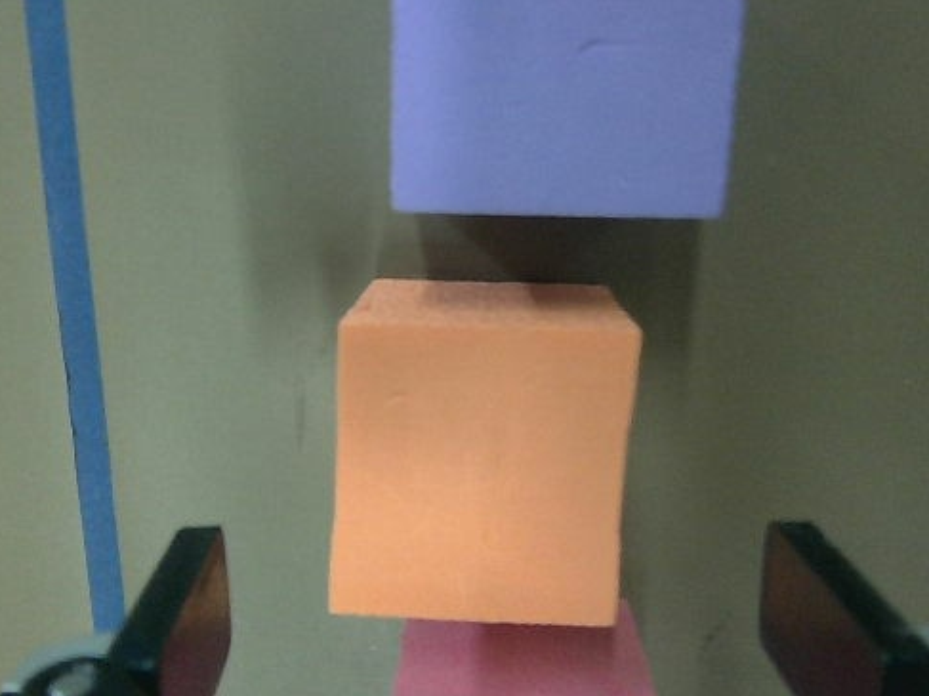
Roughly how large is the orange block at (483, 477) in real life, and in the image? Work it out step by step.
Actual size ~ 7.5 cm
Endpoints: (478, 621), (492, 285)
Size in the image = sqrt((492 - 478)**2 + (621 - 285)**2) = 336 px
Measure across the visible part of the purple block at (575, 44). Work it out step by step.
Actual size ~ 5.8 cm
Endpoints: (396, 43), (740, 46)
Size in the image = sqrt((740 - 396)**2 + (46 - 43)**2) = 344 px
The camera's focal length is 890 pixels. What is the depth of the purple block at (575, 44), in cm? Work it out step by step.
Depth = focal length * actual size / size in the image = 890 * 5.8 / 344 = 15.0 cm
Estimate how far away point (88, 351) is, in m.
0.236
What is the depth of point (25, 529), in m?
0.249
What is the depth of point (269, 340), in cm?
23.3
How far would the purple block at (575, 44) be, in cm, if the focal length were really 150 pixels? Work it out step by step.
Depth = focal length * actual size / size in the image = 150 * 5.8 / 344 = 2.5 cm
